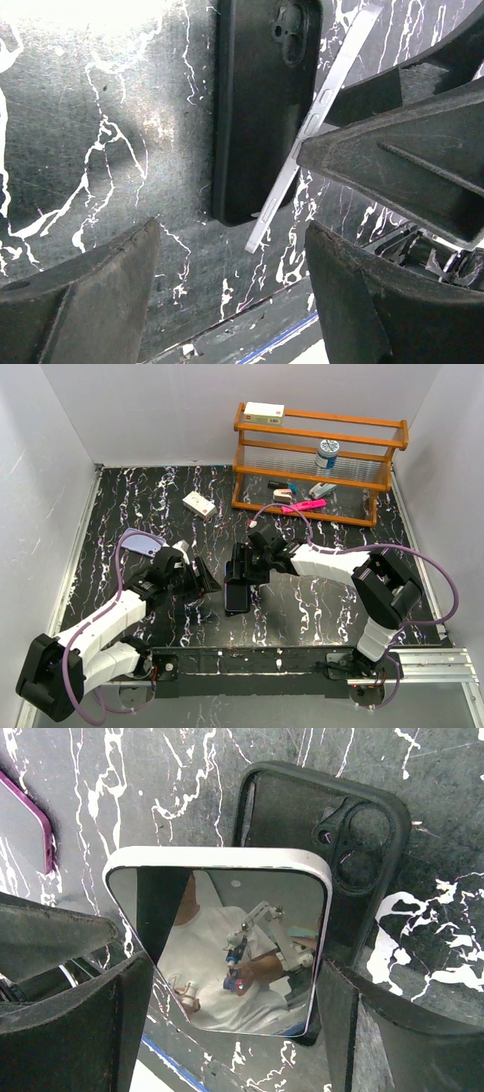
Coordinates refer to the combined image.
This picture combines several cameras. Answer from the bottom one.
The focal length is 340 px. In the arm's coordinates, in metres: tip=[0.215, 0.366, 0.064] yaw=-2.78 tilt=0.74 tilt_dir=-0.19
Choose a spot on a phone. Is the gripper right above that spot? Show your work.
Phone: at (232, 925)
Where the gripper would land: (234, 960)
Gap right in the image: about 0.011 m
Gap up in the image: about 0.028 m
Image right, in the arm's axes = (cos(yaw), sin(yaw)) = (cos(-2.78), sin(-2.78)) = (-0.935, -0.354)
Image up, in the arm's axes = (-sin(yaw), cos(yaw)) = (0.354, -0.935)
Move = gap right * image right + gap up * image up = 0.011 * (-0.935, -0.354) + 0.028 * (0.354, -0.935) = (0.000, -0.030) m
New position = tip + move = (0.215, 0.366) + (0.000, -0.030) = (0.215, 0.336) m
Length of the move = sqrt(0.000^2 + (-0.030)^2) = 0.030 m
Lined up (within 0.02 m)? 0.030 >= 0.02, so no
